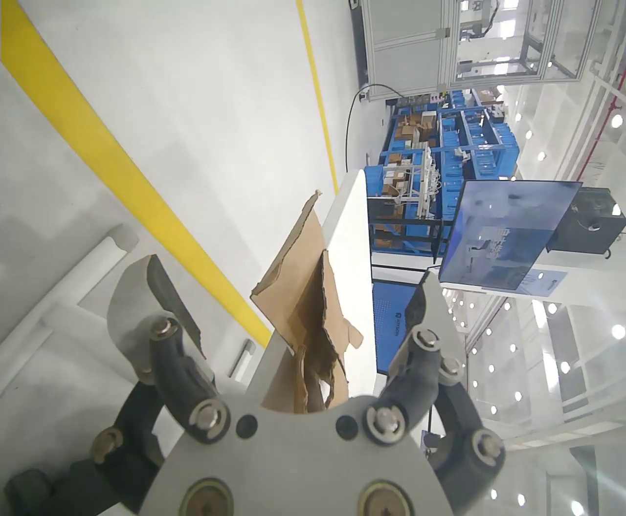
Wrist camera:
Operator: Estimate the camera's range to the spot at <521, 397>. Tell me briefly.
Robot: Roughly 4.59 m.
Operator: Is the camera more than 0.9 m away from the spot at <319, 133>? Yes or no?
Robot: Yes
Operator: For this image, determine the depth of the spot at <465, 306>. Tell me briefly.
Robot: Roughly 5.54 m.
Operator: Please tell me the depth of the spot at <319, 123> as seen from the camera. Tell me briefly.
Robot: Roughly 1.66 m.
